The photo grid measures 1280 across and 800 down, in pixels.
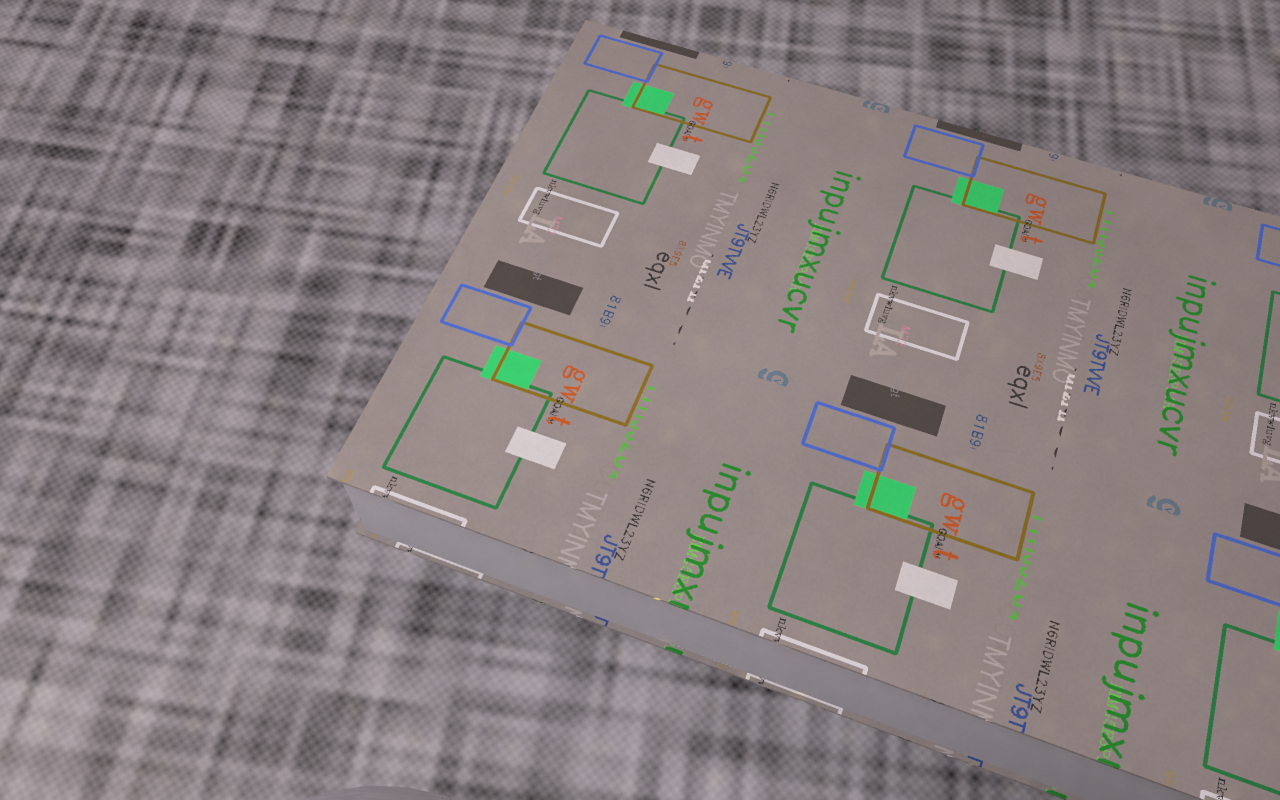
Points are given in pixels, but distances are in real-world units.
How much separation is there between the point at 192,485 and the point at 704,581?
0.137m

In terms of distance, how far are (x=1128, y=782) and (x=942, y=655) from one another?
4.6 cm

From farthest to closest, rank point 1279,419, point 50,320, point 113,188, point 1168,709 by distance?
point 113,188 > point 50,320 > point 1279,419 > point 1168,709

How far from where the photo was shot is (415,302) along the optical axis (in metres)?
0.326

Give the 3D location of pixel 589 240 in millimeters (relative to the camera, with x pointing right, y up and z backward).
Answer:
(-13, 40, -295)

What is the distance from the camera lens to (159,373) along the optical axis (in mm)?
314

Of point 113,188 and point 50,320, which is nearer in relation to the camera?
point 50,320

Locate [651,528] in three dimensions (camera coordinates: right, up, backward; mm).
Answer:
(3, -28, -257)

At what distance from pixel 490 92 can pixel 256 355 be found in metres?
0.112

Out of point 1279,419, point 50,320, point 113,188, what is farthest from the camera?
point 113,188

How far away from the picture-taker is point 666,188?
0.303 meters

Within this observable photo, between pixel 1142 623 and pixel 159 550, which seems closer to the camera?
pixel 1142 623

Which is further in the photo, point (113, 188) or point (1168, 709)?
point (113, 188)

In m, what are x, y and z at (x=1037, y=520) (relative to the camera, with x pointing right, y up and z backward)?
(0.088, -0.027, -0.259)

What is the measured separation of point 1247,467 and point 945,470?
2.71 inches

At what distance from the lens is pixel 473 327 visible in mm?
282

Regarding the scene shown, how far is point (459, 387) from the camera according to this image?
0.274 metres

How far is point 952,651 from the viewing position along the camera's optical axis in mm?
244

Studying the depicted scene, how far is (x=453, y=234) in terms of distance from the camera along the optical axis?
13.28 inches

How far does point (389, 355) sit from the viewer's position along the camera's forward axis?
31.7 centimetres

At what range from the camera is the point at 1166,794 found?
240 mm

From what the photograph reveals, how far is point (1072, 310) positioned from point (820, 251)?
6.3 centimetres

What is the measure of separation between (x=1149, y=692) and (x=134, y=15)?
35.4cm
